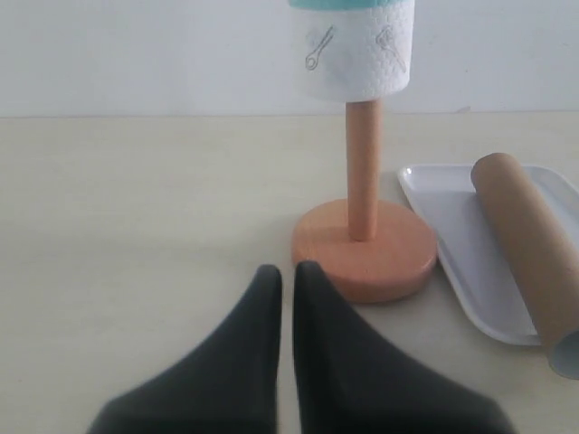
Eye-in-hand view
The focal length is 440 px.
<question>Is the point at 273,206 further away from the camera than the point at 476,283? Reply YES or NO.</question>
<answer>YES</answer>
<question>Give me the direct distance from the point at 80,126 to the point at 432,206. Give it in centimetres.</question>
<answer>roughly 48.1 cm</answer>
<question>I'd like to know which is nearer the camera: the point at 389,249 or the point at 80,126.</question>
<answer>the point at 389,249</answer>
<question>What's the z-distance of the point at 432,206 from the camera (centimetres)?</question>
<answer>roughly 47.8 cm</answer>
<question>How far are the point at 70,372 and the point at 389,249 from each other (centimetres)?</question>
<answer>roughly 26.0 cm</answer>
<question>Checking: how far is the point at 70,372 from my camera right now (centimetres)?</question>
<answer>roughly 30.4 cm</answer>
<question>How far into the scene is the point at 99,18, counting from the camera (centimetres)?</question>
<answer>roughly 57.6 cm</answer>
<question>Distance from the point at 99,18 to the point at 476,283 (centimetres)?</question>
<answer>roughly 53.8 cm</answer>
